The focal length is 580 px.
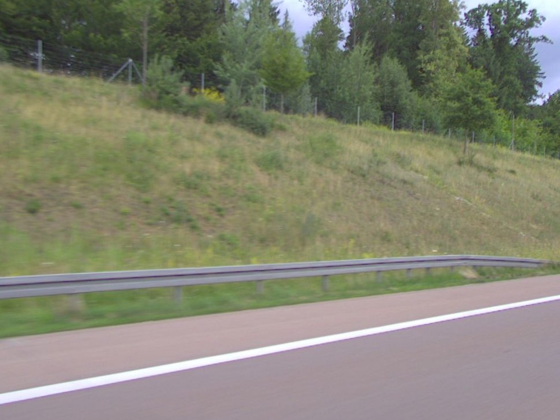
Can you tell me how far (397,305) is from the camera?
1127cm

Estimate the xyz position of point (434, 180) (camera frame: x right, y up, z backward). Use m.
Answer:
(9.30, 1.69, -35.46)

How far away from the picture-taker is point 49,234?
560 inches

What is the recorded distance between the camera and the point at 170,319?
9.31 meters

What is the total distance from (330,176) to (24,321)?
21.7 m

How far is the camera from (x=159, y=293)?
39.4 feet

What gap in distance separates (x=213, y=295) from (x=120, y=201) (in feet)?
24.0

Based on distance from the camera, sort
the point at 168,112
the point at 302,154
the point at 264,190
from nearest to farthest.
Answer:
the point at 264,190, the point at 168,112, the point at 302,154

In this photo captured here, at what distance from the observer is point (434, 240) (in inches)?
1010

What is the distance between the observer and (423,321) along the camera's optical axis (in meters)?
9.39

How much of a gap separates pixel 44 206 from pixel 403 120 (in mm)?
47406

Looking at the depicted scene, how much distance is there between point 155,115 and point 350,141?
1533cm

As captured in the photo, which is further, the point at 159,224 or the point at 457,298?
the point at 159,224

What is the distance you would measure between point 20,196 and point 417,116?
51494 mm

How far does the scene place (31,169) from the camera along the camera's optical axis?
55.6 feet

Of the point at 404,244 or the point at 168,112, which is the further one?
the point at 168,112

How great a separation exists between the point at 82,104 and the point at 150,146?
4.09 m

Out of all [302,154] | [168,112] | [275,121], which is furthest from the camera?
[275,121]

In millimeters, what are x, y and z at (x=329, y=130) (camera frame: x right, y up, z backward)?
(3233, 5001, -38265)

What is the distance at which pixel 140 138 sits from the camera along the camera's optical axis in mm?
21899

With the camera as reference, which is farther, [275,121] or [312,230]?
[275,121]

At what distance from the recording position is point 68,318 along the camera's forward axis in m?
8.59

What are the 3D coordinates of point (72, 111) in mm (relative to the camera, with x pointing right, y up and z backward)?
(-8267, 3800, -22670)
